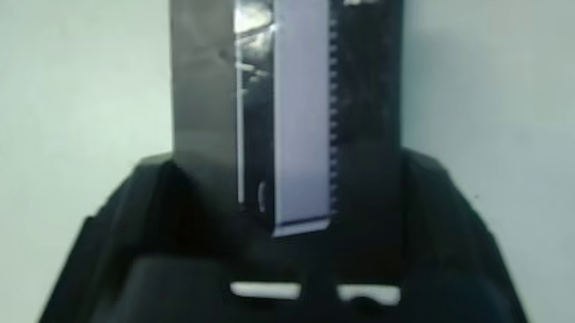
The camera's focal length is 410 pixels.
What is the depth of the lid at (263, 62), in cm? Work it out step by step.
Real size ≈ 5.1 cm
Edge pixels: (172, 62), (401, 62)
Apparent size = 401 − 172 = 229 px
Distance from the camera = focal length × real size / apparent size = 410 × 5.1 / 229 = 9.1 cm
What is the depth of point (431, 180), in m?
0.092
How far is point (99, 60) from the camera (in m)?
0.187
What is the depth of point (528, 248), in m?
0.170
